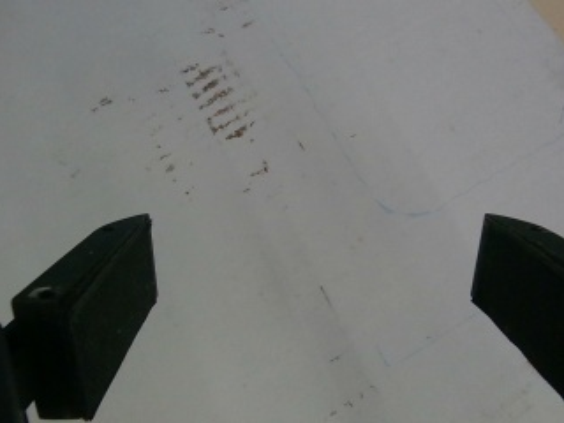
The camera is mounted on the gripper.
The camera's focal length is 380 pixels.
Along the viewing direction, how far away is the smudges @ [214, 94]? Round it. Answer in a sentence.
Seen from the camera, the smudges @ [214, 94] lies at a depth of 29 centimeters.
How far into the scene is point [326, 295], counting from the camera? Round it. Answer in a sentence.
Point [326, 295] is at a depth of 25 centimeters.
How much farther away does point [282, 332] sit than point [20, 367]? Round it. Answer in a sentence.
Subtracting the depth of point [20, 367] from that of point [282, 332] gives 19 centimeters.
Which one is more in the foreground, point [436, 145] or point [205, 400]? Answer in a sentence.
Between point [436, 145] and point [205, 400], the one closer to the camera is point [205, 400].
